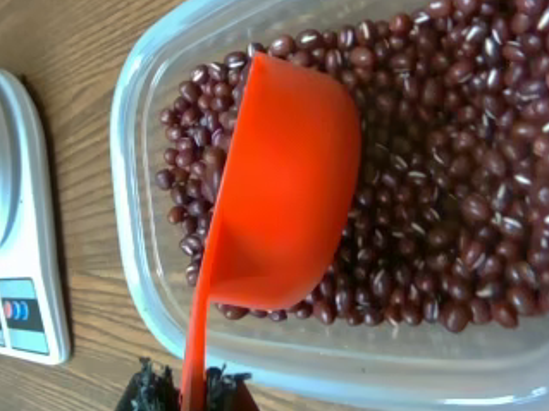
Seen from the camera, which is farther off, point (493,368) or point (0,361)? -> point (0,361)
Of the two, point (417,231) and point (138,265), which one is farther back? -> point (138,265)
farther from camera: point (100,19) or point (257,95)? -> point (100,19)
